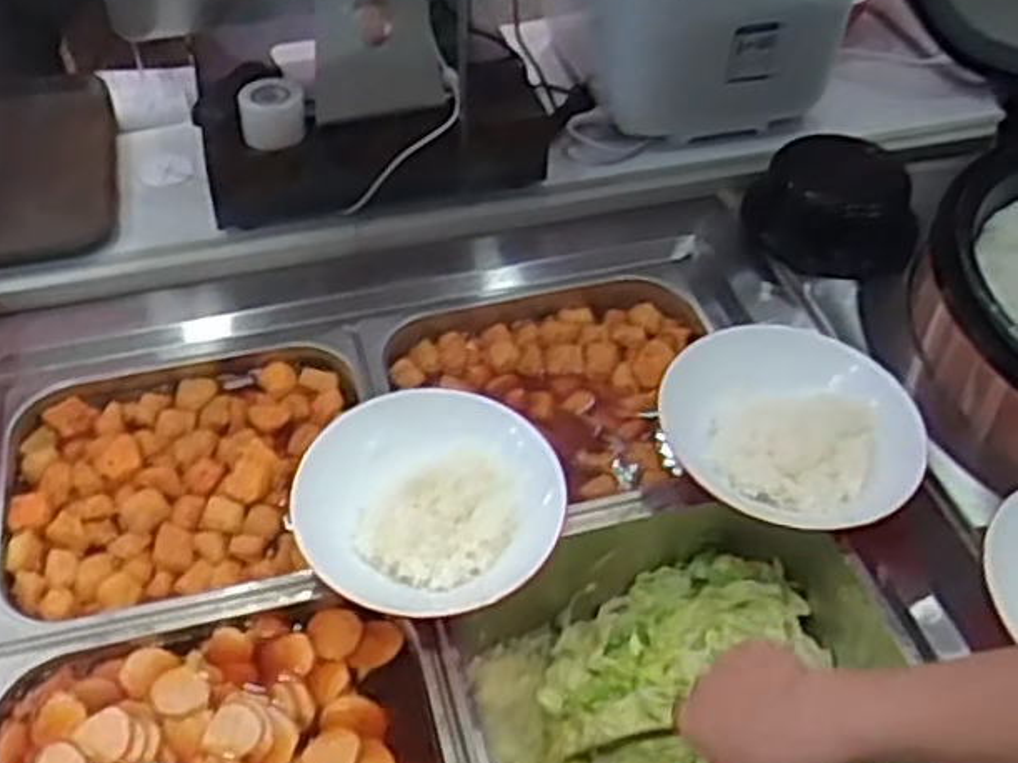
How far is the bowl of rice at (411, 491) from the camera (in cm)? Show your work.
Endpoints: (288, 503), (568, 503)
Real size ≈ 20.8 cm
Apparent size = 568 − 288 = 280 px
Focal length ≈ 1070 px
Distance from the camera = focal length × real size / apparent size = 1070 × 20.8 / 280 = 79.5 cm
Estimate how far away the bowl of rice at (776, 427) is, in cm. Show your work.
Endpoints: (659, 427), (926, 428)
Real size ≈ 21.2 cm
Apparent size = √((926 − 659)² + (428 − 427)²) = 267 px
Distance from the camera = focal length × real size / apparent size = 1070 × 21.2 / 267 = 85.0 cm
